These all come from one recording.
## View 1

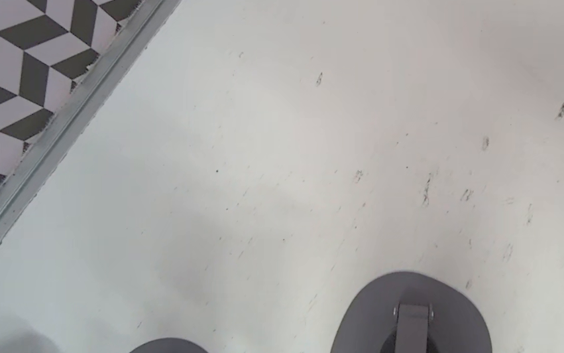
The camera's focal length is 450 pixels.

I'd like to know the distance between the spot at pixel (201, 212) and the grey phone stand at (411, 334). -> 13.6 cm
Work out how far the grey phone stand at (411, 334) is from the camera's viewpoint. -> 21.7 cm
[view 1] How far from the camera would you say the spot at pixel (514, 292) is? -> 22.1 cm
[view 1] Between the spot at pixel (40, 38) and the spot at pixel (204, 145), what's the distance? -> 14.1 cm
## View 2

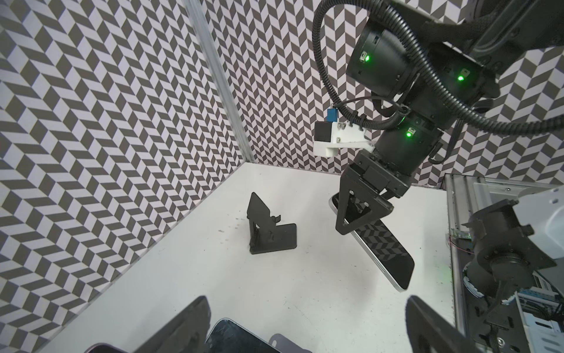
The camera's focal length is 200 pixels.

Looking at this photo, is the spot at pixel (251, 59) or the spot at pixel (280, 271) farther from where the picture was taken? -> the spot at pixel (251, 59)
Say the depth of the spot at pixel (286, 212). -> 55.6 cm
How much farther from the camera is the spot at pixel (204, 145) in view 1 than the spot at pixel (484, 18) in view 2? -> 13.3 cm
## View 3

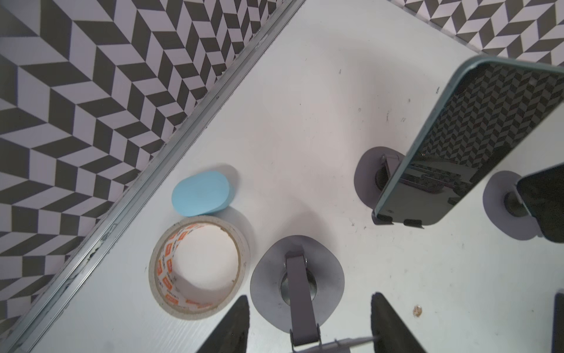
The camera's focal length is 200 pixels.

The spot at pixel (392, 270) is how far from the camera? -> 23.2 cm
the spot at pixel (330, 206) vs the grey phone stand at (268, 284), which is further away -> the spot at pixel (330, 206)
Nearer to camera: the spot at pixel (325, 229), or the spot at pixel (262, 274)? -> the spot at pixel (262, 274)
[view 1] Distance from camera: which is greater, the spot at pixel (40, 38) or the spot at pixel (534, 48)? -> the spot at pixel (40, 38)
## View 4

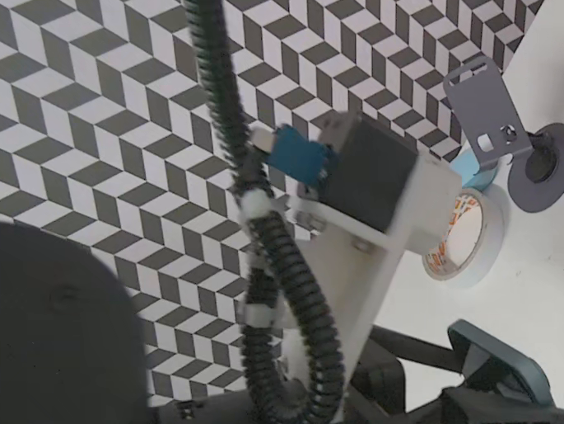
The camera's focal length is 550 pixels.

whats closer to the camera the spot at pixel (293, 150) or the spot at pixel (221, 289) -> the spot at pixel (293, 150)
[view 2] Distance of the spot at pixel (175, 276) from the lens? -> 46.3 cm
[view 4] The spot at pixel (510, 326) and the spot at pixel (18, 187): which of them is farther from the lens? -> the spot at pixel (18, 187)
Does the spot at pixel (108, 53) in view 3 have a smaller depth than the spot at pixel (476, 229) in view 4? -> yes
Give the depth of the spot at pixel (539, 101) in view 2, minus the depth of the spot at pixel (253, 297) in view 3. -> 24.2 cm
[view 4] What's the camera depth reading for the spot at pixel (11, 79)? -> 57.1 cm
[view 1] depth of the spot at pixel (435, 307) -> 23.2 cm
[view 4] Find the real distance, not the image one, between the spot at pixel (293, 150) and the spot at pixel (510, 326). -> 33.0 cm
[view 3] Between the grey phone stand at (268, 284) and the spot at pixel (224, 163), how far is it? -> 14.3 cm
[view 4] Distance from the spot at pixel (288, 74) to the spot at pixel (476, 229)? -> 24.6 cm
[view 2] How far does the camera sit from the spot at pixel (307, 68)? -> 56.7 cm
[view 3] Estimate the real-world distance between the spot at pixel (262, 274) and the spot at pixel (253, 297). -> 2.0 cm
